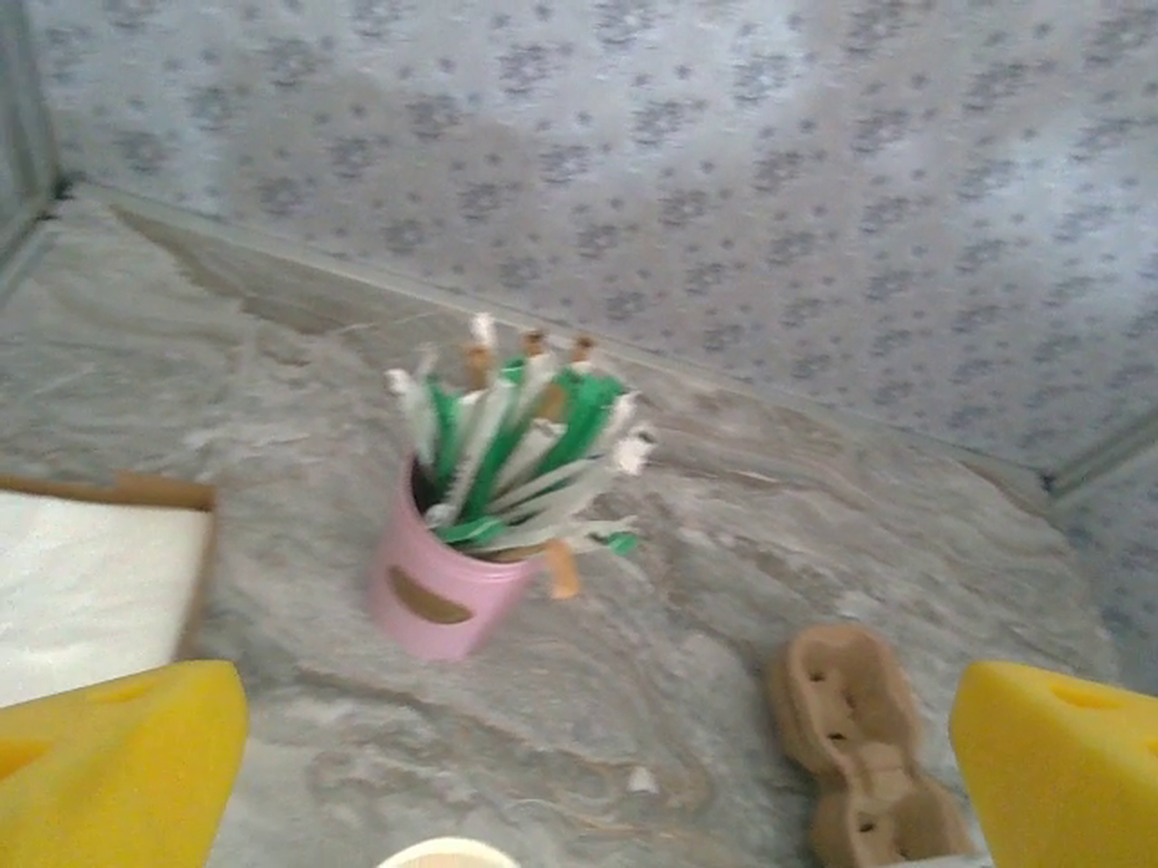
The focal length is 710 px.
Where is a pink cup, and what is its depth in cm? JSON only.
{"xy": [440, 601], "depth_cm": 42.1}
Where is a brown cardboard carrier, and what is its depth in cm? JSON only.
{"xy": [845, 715], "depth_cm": 55.8}
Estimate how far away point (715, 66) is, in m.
0.550
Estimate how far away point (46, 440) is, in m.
0.482
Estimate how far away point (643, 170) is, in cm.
62.3
